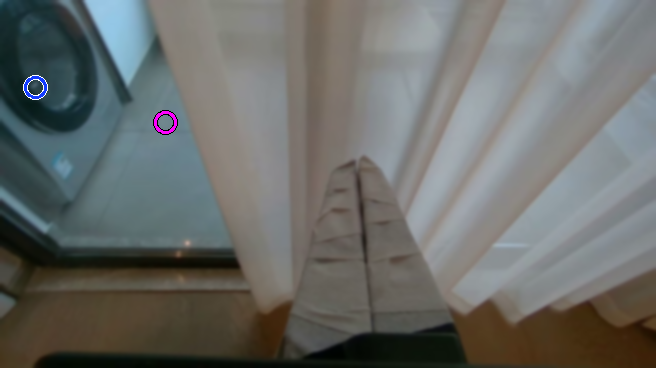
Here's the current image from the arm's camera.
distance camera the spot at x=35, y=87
99.0 cm.
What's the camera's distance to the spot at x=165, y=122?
145.0 cm.
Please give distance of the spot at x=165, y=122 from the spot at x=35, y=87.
48.7 cm.
